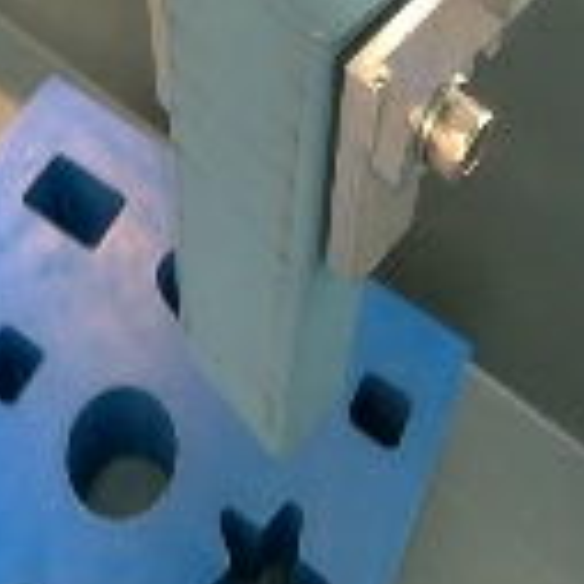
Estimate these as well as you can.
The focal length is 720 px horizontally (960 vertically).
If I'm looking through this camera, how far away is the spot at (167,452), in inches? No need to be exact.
About 12 inches from the camera.

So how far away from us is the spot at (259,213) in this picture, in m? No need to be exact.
0.14 metres or so.

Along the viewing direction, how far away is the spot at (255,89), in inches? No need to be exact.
Its depth is about 5 inches.

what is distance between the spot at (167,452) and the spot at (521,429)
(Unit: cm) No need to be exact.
That's roughly 18 centimetres.

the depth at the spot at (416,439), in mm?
Roughly 296 millimetres.

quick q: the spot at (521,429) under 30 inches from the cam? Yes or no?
yes

